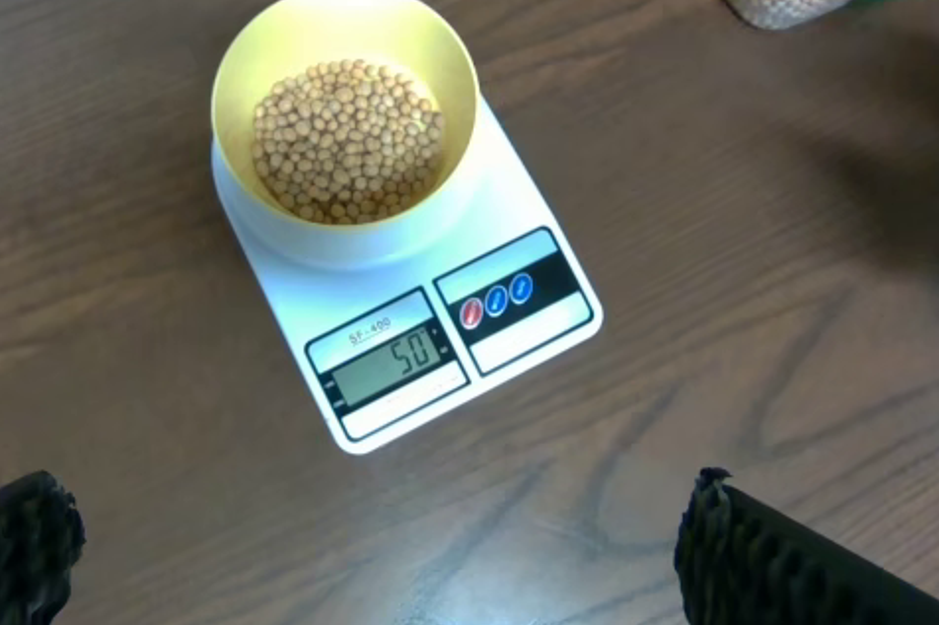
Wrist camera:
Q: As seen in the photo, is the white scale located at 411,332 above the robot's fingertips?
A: yes
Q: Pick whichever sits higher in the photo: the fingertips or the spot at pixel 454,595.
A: the fingertips
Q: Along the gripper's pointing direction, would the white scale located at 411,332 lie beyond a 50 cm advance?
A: no
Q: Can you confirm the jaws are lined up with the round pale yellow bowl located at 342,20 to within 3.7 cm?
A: no
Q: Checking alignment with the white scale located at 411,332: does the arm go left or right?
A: right
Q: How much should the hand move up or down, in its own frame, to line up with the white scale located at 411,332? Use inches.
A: down by 3.4 in
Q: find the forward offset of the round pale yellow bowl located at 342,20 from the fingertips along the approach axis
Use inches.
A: ~10.4 in
